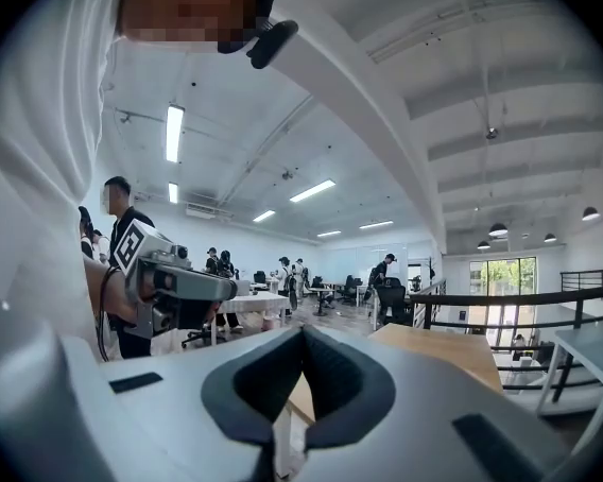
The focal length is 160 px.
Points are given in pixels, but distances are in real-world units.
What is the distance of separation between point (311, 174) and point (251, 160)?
1.582 meters

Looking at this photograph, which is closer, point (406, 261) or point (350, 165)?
point (350, 165)

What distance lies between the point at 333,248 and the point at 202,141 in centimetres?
586.6

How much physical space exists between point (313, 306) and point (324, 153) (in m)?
4.672

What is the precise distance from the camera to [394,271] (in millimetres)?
5249

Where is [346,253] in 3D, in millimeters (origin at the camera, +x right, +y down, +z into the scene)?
(1879, 501, 6503)

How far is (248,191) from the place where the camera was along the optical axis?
4.855 meters

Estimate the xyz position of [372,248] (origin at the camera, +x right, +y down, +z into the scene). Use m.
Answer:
(2.753, 0.294, 5.933)

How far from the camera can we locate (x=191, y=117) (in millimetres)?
1956

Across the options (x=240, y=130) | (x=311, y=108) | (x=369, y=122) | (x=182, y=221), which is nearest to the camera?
(x=369, y=122)

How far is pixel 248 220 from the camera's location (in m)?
6.052

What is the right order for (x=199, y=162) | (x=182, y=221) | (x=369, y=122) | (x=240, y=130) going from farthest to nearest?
(x=182, y=221) > (x=199, y=162) > (x=240, y=130) > (x=369, y=122)

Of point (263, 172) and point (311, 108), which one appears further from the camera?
point (263, 172)

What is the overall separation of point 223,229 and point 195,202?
1421mm

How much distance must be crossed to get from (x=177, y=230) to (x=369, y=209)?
6964mm

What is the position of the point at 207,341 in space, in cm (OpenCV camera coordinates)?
(-142.8, 149.8, 196.0)

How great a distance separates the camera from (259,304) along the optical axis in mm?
2185

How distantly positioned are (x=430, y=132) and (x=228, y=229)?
21.215ft

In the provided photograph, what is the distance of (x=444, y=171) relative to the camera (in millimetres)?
3017

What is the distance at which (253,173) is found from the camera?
3.945 m

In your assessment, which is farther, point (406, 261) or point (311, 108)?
point (406, 261)

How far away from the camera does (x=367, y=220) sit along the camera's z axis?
6125 millimetres

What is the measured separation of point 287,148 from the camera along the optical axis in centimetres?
309.3
